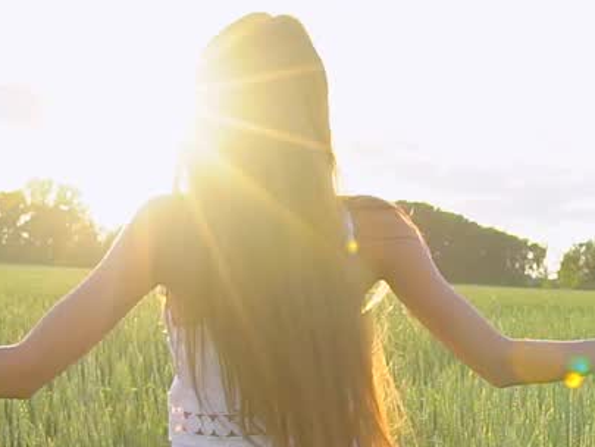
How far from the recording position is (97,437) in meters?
4.07

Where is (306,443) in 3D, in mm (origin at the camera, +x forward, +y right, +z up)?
(1715, 15, -336)

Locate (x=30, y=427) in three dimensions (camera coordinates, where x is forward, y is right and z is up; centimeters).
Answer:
(431, -100, -77)

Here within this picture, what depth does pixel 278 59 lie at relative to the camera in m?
1.70

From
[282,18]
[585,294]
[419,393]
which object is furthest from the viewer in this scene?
[585,294]

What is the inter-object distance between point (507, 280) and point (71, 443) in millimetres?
55355

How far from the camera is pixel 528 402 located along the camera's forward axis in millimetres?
4637

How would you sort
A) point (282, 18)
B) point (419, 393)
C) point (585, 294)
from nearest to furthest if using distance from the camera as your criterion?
point (282, 18) → point (419, 393) → point (585, 294)

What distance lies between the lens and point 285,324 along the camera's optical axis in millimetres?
1760

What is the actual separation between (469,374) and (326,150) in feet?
15.5

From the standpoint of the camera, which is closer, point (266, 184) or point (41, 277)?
point (266, 184)

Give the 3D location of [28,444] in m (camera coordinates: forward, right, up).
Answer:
(3.64, -0.84, -0.70)

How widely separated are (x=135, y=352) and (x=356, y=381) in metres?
5.73

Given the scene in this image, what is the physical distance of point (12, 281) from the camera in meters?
26.3

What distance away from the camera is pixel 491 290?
96.6 feet

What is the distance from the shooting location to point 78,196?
2859 inches

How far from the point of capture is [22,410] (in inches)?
179

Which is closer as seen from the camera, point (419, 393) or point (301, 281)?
point (301, 281)

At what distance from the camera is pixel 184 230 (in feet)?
5.93

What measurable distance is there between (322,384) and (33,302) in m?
13.7

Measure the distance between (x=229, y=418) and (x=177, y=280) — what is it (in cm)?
24

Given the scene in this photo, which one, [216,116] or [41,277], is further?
[41,277]

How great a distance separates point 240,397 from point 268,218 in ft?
0.92
